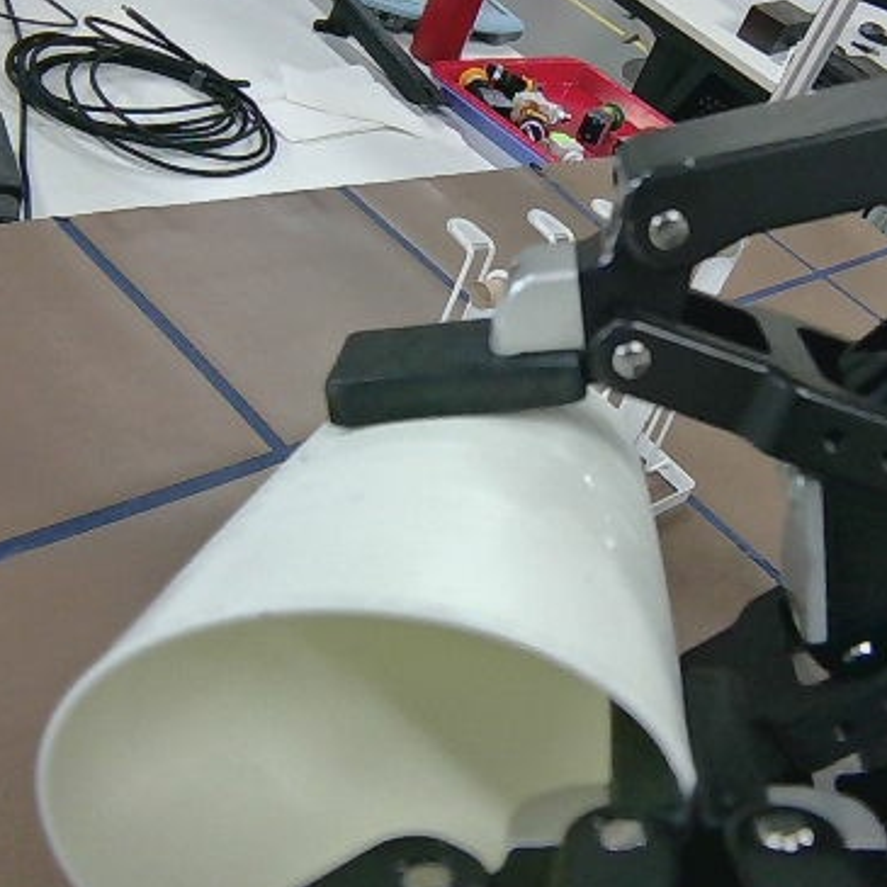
Relative to the gripper, how far over to the left or right is the cup @ x=399, y=647? No need to be exact. Don't use digits.
Left: five centimetres.
How far does the TCP still need to travel forward to reach the level of the cup @ x=399, y=647? No need to be exact. Don't use digits.
Three centimetres.
